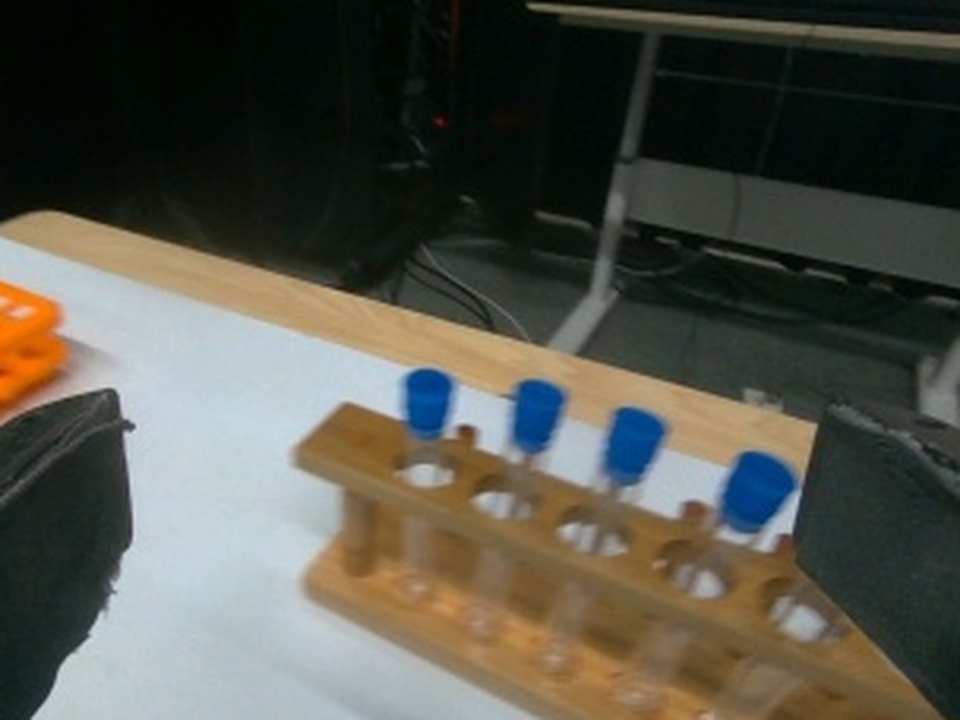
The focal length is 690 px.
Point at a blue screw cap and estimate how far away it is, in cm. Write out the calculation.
Pixel: (538, 396)
Endpoints: (534, 454), (541, 381)
Size in the image = √((541 − 534)² + (454 − 381)²) = 73 px
True size ≈ 2.2 cm
Distance from the camera = focal length × true size ÷ size in the image = 690 × 2.2 ÷ 73 = 20.8 cm
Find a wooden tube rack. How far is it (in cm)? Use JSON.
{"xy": [355, 459], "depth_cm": 24.3}
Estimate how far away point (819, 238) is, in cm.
148.5
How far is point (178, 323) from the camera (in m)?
0.483
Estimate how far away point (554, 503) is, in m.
0.227
